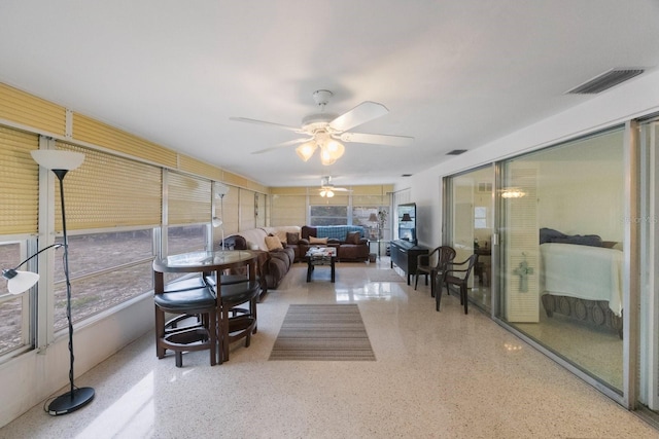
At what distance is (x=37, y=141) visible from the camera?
202cm

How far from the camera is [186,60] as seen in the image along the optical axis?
60.0 inches

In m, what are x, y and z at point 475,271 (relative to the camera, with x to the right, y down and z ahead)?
(2.28, 0.82, 4.05)

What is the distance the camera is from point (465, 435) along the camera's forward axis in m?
1.66

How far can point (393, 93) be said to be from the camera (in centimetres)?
195

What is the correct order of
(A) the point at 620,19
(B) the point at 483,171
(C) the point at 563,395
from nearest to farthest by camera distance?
(A) the point at 620,19 → (C) the point at 563,395 → (B) the point at 483,171

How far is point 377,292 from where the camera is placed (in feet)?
15.4

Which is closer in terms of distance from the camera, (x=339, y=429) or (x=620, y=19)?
(x=620, y=19)

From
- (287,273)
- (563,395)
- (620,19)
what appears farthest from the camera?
(287,273)

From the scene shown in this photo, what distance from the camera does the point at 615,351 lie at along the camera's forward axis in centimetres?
207

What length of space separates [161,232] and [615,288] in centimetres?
478

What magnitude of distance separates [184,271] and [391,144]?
7.16 ft

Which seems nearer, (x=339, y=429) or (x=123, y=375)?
(x=339, y=429)

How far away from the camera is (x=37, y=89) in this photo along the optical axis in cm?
188

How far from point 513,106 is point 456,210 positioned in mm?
2658

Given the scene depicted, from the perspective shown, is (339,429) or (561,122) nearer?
(339,429)

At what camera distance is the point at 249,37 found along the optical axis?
4.34ft

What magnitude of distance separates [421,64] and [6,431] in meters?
3.59

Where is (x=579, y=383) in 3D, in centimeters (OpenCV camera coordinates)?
(210, 139, 218)

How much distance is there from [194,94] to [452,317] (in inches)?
153

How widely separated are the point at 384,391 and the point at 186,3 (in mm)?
2709

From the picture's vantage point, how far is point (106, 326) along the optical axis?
2.57 metres

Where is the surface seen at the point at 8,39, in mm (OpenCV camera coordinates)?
(-1648, -926, 1332)
